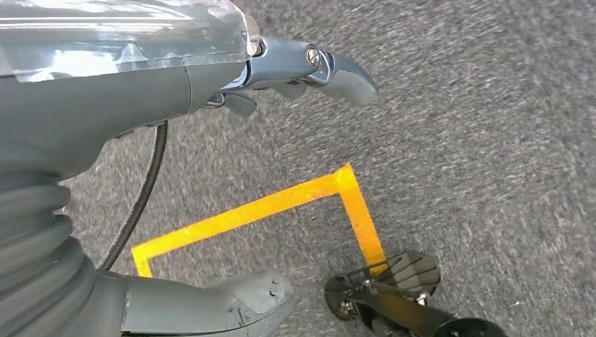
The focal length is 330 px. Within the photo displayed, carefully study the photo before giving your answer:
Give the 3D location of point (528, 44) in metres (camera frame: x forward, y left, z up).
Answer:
(0.533, -0.376, 0.202)

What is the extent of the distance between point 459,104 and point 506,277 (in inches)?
12.01

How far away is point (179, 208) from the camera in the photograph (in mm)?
727

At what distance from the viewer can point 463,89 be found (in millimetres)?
561

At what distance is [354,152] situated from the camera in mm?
616

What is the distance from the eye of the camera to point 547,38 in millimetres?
525

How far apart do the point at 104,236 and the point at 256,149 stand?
1.512ft

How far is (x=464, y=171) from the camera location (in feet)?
1.850

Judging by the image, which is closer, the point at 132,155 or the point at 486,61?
the point at 486,61

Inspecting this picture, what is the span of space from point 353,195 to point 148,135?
0.489 m

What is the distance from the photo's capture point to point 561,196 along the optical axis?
523 mm

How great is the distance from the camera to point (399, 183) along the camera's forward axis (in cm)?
59.5

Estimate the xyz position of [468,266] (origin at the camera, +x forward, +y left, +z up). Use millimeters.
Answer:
(563, -296, -172)

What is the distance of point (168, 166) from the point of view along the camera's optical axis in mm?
734

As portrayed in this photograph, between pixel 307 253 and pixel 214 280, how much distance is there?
225mm

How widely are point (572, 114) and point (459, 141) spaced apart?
167mm

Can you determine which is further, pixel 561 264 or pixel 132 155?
pixel 132 155

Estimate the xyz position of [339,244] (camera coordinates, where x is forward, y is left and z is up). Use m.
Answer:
(0.626, -0.079, -0.147)

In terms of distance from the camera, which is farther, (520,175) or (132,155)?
(132,155)

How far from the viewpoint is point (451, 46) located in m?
0.565

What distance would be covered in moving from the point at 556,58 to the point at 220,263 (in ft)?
2.356
